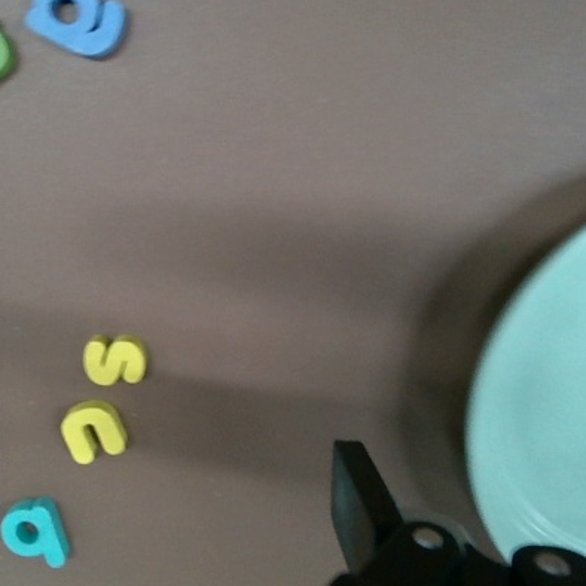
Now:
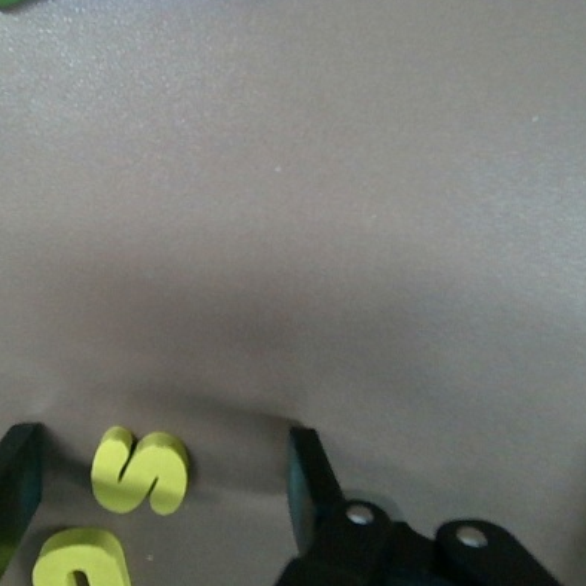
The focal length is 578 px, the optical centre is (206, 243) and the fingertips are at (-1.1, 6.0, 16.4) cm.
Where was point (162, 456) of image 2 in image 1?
[127, 348]
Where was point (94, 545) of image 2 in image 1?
[95, 407]
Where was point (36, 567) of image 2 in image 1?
[62, 425]
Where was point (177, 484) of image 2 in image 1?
[139, 363]
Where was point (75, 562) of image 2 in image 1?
[85, 420]
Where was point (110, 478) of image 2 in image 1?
[95, 365]
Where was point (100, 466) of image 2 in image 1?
[88, 358]
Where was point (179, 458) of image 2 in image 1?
[137, 348]
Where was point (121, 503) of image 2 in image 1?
[105, 379]
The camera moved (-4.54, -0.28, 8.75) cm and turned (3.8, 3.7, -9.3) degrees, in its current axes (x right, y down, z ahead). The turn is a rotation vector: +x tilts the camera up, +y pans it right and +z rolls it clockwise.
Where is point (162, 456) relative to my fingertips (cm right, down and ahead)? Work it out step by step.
In image 1: (127, 348)
Lens distortion: small
With the camera's turn undone = (127, 348) rotated by (-3.8, -3.7, 9.3) degrees = (68, 372)
Disparity in x = 68 - 162 = -94 px
Pixels from centre = 68 - 206 = -138 px
Depth = (focal length * move right - pixels from centre * move ahead) / disparity = (578 * (-4.54) - (-138) * 8.75) / (-94) = (-2624.12 - (-1207.5)) / (-94) = -1416.62 / (-94) = 15.1 cm
Right of the camera = (x - centre x) * depth / focal length = (162 - 206) * 15.1 / 578 = -1.1 cm
Down from the camera = (y - centre y) * depth / focal length = (456 - 243) * 15.1 / 578 = 5.6 cm
From the fingertips = (right, down, depth) - fingertips = (-1.1, 5.6, 15.1) - (-1.1, 6.0, 16.4) = (0.0, -0.4, -1.3) cm
Between the fingers? yes
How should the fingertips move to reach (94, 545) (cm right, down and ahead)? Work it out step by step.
In image 1: (95, 407)
Lens distortion: small
With the camera's turn undone = (95, 407) rotated by (-3.8, -3.7, 9.3) degrees = (24, 428)
Disparity in y = 428 - 545 = -117 px
Pixels from centre = 428 - 243 = 185 px
Depth = (focal length * move down - pixels from centre * move ahead) / disparity = (578 * (-0.28) - 185 * 8.75) / (-117) = (-161.84 - 1618.75) / (-117) = -1780.59 / (-117) = 15.2 cm
Right of the camera = (x - centre x) * depth / focal length = (94 - 206) * 15.2 / 578 = -2.9 cm
Down from the camera = (y - centre y) * depth / focal length = (545 - 243) * 15.2 / 578 = 7.9 cm
From the fingertips = (right, down, depth) - fingertips = (-2.9, 7.9, 15.2) - (-1.1, 6.0, 16.4) = (-1.8, 1.9, -1.2) cm
Between the fingers? no
